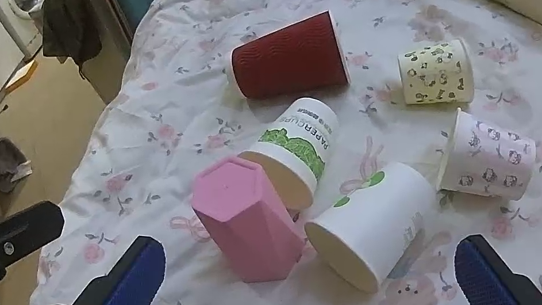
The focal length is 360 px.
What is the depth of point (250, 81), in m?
0.370
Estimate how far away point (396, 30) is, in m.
0.452
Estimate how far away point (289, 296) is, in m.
0.250
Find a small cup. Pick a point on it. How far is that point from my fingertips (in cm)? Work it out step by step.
Where the fingertips would meet: at (312, 236), depth ≈ 12.9 cm
Small cup: at (366, 232), depth ≈ 21.3 cm
Forward = object depth − fingertip depth = 21.3 − 12.9 = 8.4 cm
Right of the fingertips ≈ 3.5 cm
Down from the fingertips ≈ 2.2 cm
Total distance = √(forward² + right² + down²) = √(8.4² + 3.5² + 2.2²) = 9.4 cm
